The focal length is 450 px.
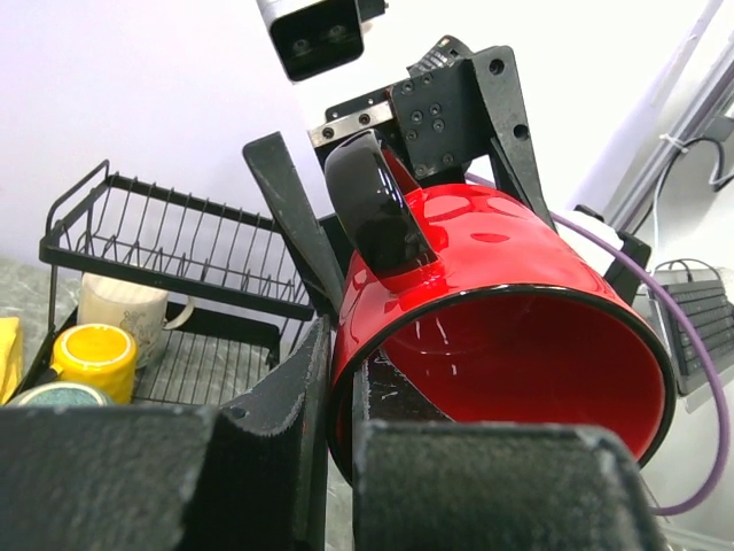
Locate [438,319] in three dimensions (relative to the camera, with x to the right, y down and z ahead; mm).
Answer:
(27, 15, 165)

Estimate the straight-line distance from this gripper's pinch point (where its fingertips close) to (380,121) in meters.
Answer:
0.128

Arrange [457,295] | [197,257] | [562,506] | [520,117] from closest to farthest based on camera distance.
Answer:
[562,506] < [457,295] < [520,117] < [197,257]

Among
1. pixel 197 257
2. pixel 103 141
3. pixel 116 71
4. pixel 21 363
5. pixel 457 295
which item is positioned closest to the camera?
pixel 457 295

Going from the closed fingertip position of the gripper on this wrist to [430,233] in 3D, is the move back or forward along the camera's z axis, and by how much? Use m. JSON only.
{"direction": "back", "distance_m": 0.024}

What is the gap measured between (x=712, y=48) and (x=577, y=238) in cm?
46.7

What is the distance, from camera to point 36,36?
0.610 m

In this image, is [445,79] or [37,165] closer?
[445,79]

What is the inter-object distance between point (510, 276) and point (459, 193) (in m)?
0.058

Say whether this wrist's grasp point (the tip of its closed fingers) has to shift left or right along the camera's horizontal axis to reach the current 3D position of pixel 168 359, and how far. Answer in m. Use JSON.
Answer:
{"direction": "left", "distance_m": 0.279}

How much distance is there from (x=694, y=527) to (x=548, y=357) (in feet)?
2.959

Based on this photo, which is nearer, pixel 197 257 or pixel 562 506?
pixel 562 506

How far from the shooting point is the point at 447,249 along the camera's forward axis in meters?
0.114

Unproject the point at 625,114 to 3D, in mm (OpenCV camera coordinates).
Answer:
(405, -255, 692)

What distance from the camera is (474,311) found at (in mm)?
165

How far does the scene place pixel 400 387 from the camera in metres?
0.091

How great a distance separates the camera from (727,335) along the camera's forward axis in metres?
0.691

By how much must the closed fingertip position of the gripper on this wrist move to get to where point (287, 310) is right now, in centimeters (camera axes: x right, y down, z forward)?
(-7.5, 1.6, 31.6)

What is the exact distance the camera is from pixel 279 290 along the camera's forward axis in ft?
2.602

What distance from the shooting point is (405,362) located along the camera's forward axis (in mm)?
161

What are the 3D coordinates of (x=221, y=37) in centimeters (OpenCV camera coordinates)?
(-19.8, -33.3, 61.5)

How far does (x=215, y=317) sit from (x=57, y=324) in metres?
0.221

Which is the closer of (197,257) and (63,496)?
(63,496)

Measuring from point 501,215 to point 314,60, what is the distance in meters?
0.144

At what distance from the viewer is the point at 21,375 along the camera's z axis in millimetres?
559

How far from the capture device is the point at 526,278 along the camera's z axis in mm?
96

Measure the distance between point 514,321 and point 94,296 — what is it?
0.539 m
